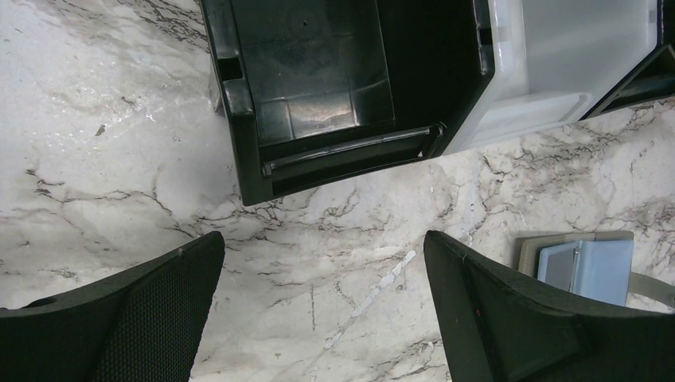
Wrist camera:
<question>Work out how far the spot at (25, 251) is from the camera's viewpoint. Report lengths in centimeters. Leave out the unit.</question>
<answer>16.6</answer>
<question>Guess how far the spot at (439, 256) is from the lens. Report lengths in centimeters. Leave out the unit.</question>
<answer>12.8</answer>
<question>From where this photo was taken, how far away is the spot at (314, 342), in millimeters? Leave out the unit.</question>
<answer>229</answer>
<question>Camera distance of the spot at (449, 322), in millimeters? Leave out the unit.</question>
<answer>118</answer>
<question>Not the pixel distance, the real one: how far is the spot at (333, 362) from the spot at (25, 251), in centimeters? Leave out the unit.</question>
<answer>18.6</answer>
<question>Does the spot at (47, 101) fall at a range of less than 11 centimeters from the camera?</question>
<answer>nope</answer>
